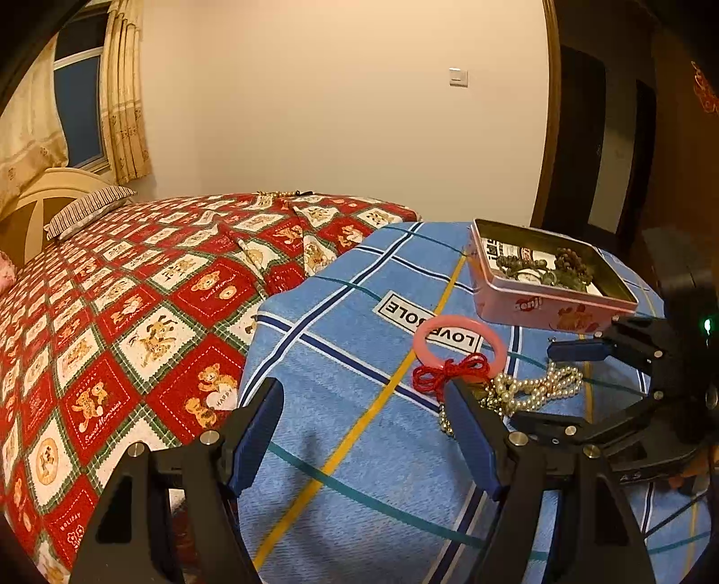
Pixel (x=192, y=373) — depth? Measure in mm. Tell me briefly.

Relative to the camera, pixel (x=192, y=373) sits at a depth of 199 mm.

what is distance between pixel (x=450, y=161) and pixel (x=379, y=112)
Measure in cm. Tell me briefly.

The distance of pixel (x=450, y=161) from pixel (x=379, y=112) is about 43.7 cm.

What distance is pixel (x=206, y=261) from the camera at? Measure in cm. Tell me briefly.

In this image, the depth of pixel (x=206, y=261) is roughly 32.5 cm.

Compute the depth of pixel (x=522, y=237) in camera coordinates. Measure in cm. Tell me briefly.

The range from the camera to pixel (x=522, y=237) is 32.4 cm.

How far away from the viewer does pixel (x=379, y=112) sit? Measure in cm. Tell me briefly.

Pixel (x=379, y=112) has a depth from the camera of 112.1 cm.

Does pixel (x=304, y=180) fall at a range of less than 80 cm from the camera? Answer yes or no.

no

